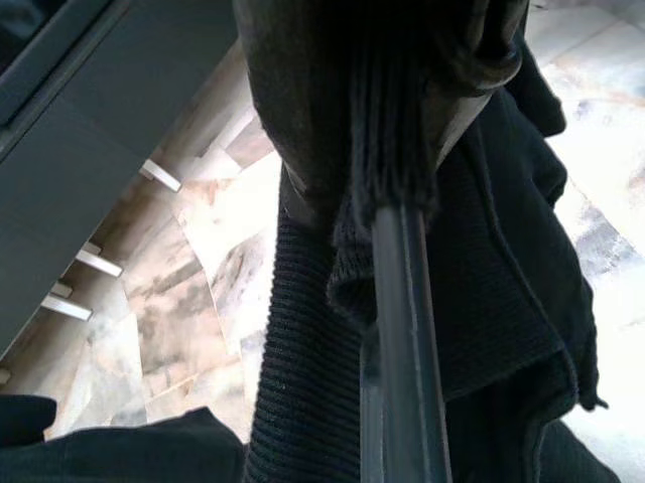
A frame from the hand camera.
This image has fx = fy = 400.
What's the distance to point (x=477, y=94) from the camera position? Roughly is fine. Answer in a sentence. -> It's about 6 cm away.
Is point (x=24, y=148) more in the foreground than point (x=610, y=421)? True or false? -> False
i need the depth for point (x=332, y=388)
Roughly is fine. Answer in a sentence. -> I'd estimate 8 cm.
